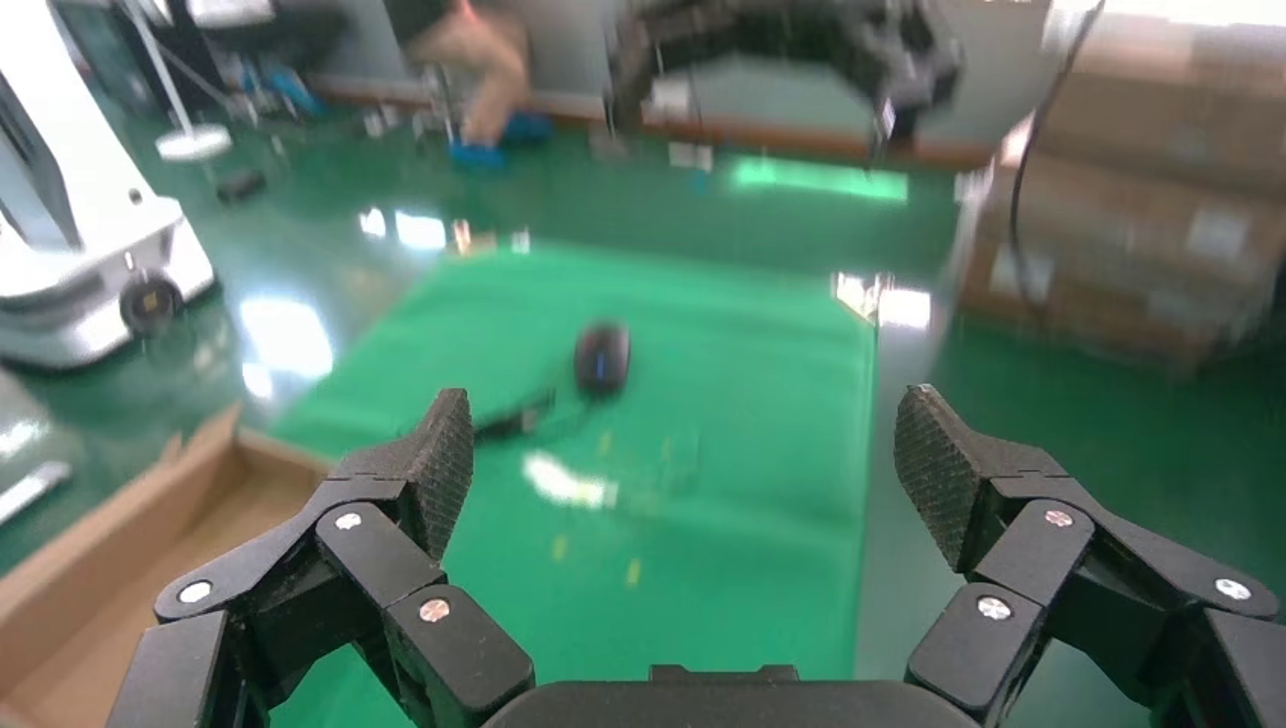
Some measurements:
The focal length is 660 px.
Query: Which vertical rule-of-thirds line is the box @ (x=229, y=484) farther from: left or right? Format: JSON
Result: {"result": "right"}
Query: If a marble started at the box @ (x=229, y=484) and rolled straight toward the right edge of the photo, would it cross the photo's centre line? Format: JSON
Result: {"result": "yes"}
